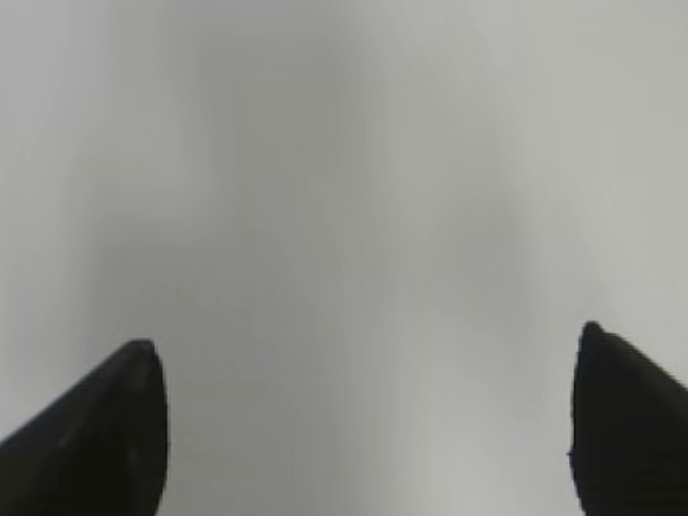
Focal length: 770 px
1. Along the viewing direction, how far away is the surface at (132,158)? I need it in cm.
approximately 20.3 cm
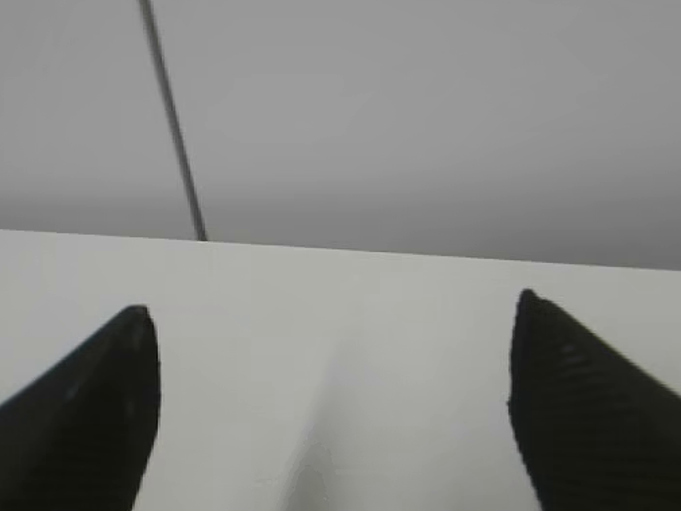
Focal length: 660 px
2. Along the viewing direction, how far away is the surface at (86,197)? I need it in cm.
approximately 30.7 cm
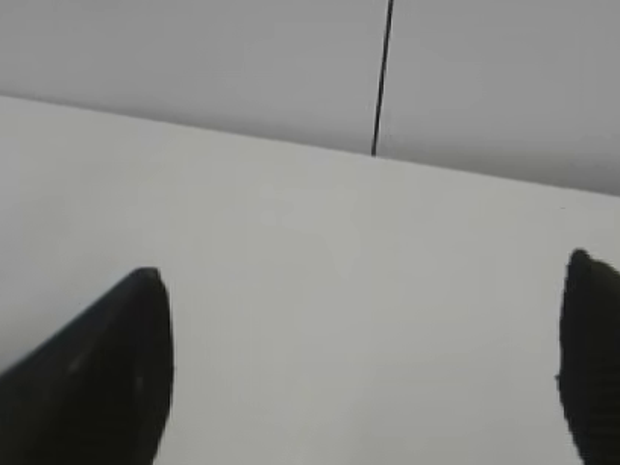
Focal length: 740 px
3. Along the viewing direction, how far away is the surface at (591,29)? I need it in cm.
approximately 58.9 cm
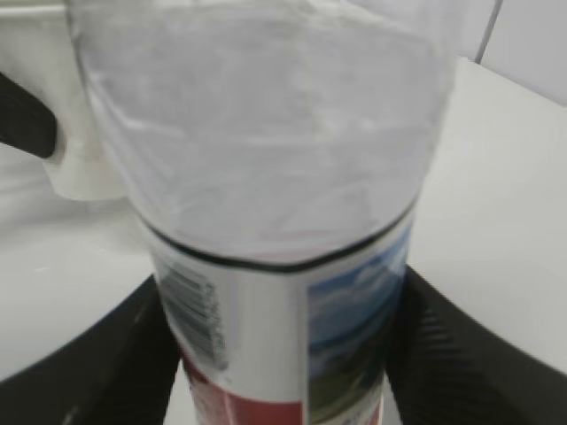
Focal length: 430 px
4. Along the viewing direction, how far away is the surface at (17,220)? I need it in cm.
approximately 25.8 cm
